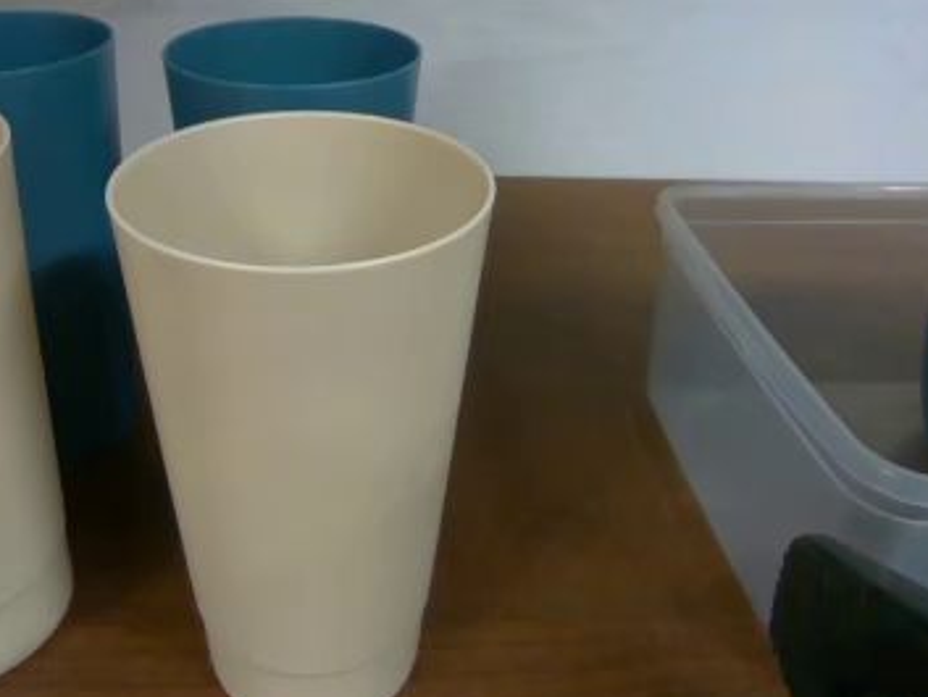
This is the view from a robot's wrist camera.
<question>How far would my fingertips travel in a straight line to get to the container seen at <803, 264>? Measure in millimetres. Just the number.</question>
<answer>350</answer>
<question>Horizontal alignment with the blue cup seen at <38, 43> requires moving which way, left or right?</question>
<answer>left</answer>
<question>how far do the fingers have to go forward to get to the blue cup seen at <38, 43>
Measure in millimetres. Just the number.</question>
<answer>271</answer>
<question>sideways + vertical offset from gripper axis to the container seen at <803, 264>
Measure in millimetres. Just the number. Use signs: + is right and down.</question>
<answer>[193, 89]</answer>
